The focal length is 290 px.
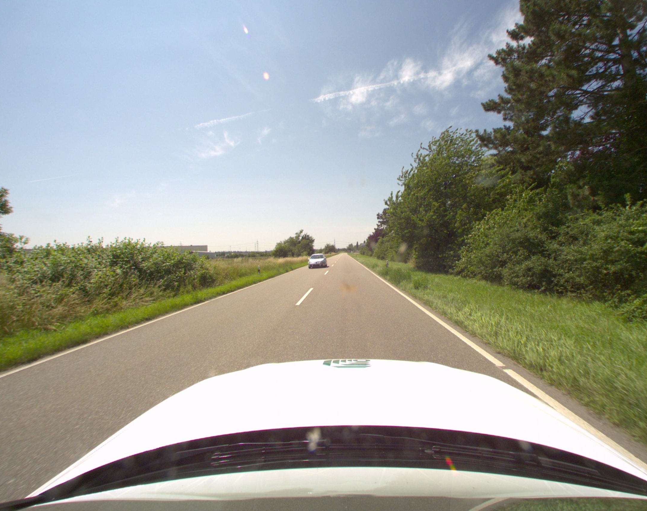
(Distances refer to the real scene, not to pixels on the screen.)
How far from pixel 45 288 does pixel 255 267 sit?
15935mm

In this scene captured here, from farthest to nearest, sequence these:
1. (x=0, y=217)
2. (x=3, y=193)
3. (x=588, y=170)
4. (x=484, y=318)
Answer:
1. (x=3, y=193)
2. (x=0, y=217)
3. (x=588, y=170)
4. (x=484, y=318)

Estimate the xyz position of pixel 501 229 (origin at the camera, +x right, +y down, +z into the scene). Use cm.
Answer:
(757, -111, 1174)

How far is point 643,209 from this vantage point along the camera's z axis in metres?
6.65

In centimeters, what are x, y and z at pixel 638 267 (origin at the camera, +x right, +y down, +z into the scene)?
(738, 27, 629)

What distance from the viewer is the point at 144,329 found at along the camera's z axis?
693 cm

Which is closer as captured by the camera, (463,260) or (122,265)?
(122,265)

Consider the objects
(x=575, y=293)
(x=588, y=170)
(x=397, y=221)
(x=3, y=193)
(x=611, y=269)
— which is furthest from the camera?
(x=397, y=221)

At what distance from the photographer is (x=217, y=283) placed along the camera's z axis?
16289 millimetres

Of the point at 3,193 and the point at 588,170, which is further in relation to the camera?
the point at 3,193

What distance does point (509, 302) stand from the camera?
7.49 metres

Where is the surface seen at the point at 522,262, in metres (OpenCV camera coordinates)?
(7.25, 0.25, 10.05)

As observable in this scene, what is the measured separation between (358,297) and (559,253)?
21.9ft

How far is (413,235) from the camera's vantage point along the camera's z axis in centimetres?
2239

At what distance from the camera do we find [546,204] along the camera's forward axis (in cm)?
1104

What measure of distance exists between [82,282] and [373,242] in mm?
62291

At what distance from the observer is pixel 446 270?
19401 millimetres

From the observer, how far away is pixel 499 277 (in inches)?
487

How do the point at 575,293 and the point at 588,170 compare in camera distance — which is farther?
the point at 588,170

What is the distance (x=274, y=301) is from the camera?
959 cm

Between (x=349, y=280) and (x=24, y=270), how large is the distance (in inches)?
476

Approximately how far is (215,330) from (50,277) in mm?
6698

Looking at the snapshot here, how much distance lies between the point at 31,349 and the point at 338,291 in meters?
8.18
